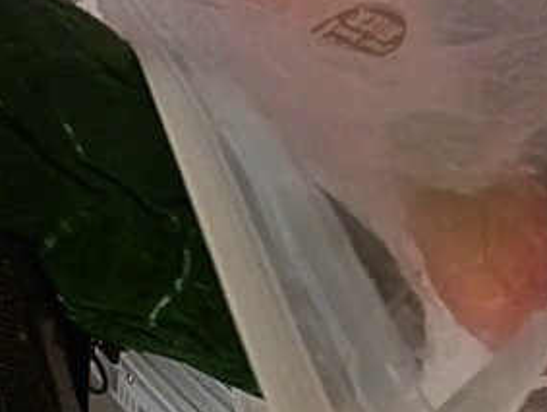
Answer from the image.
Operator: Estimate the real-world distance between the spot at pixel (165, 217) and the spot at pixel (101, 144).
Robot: 1.2 cm
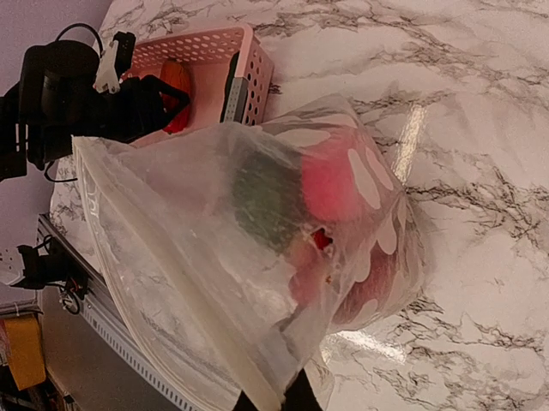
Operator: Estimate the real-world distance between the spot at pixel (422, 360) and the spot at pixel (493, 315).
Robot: 9.0 cm
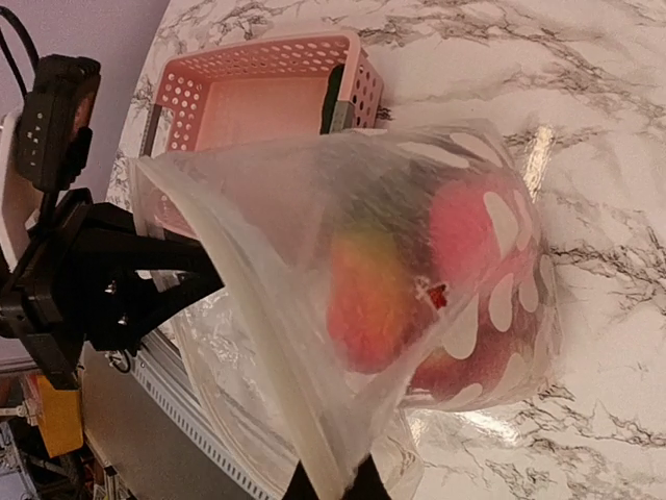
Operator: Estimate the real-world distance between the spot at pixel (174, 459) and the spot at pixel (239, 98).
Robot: 59.5 cm
